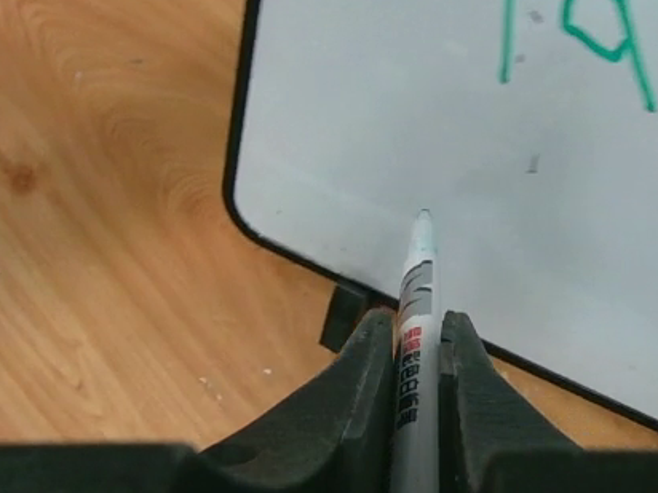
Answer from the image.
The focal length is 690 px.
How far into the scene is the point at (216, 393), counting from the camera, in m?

0.293 m.

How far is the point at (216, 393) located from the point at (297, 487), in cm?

24.9 cm.

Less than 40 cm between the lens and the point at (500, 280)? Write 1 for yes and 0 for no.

1

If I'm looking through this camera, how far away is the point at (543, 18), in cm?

19.3 cm.

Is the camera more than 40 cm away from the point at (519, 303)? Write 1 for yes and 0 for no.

0

